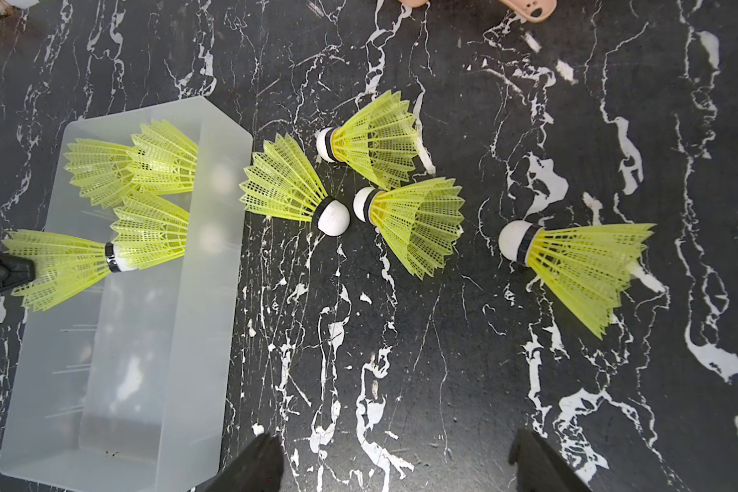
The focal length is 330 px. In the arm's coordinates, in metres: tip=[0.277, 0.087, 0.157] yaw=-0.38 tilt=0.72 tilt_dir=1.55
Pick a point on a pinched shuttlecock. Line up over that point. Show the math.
Pinched shuttlecock: at (582, 260)
Spot straight below the gripper: (462, 381)
Error right in the image: about 0.073 m
Error up in the image: about 0.068 m
Image right, in the arm's axes = (cos(yaw), sin(yaw)) = (cos(-0.38), sin(-0.38)) = (0.929, -0.371)
Image up, in the arm's axes = (-sin(yaw), cos(yaw)) = (0.371, 0.929)
Move = error right * image right + error up * image up = 0.073 * (0.929, -0.371) + 0.068 * (0.371, 0.929) = (0.093, 0.036) m
Target = tip + move = (0.277, 0.087) + (0.093, 0.036) = (0.370, 0.123) m
Length of the move = sqrt(0.093^2 + 0.036^2) = 0.100 m
Already lined up (within 0.02 m)? 0.100 >= 0.02, so no
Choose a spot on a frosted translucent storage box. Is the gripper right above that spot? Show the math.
Frosted translucent storage box: at (118, 399)
Spot straight below the gripper: (462, 381)
Error right in the image: about -0.329 m
Error up in the image: about -0.032 m
Image right, in the arm's axes = (cos(yaw), sin(yaw)) = (cos(-0.38), sin(-0.38)) = (0.929, -0.371)
Image up, in the arm's axes = (-sin(yaw), cos(yaw)) = (0.371, 0.929)
Move = error right * image right + error up * image up = -0.329 * (0.929, -0.371) + (-0.032) * (0.371, 0.929) = (-0.318, 0.092) m
Target = tip + move = (0.277, 0.087) + (-0.318, 0.092) = (-0.041, 0.179) m
Length of the move = sqrt((-0.318)^2 + 0.092^2) = 0.331 m
Lined up (within 0.02 m)? 0.331 >= 0.02, so no
